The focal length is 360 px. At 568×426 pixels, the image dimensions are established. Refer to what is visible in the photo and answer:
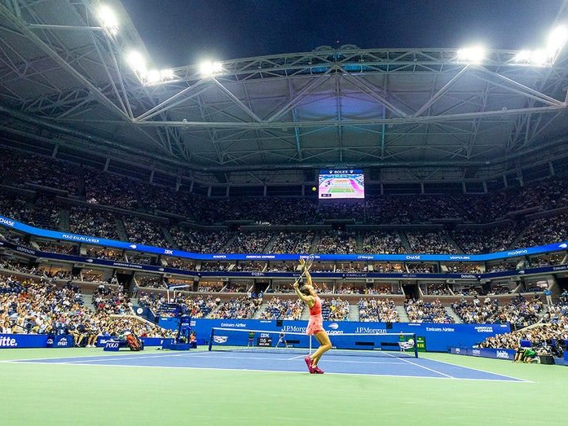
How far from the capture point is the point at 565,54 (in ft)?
81.2

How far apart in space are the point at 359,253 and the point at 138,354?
32.7 meters

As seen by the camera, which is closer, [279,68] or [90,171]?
[279,68]

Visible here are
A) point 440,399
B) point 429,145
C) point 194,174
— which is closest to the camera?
point 440,399

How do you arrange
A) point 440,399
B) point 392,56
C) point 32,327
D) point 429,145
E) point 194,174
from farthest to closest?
point 194,174 → point 429,145 → point 392,56 → point 32,327 → point 440,399

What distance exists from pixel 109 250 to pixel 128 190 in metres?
9.58

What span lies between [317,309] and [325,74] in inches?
980

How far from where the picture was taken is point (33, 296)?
96.7ft

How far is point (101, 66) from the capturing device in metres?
32.1

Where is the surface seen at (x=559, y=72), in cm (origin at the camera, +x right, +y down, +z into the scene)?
(2269, -1156, 2706)

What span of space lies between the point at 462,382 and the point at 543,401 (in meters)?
2.63

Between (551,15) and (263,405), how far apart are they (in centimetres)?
3049

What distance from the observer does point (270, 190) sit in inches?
2218

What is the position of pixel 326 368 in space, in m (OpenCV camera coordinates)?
(1.25, 4.48, 10.17)

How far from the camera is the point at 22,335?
702 inches

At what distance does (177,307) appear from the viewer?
122ft

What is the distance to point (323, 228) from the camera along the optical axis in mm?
49669

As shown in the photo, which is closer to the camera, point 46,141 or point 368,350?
point 368,350

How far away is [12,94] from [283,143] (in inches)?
1075

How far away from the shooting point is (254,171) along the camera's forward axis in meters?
54.5

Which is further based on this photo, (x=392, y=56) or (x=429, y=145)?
(x=429, y=145)

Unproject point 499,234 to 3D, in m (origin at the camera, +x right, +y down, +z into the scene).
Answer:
(27.44, 2.80, 42.69)

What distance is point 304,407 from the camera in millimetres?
3808
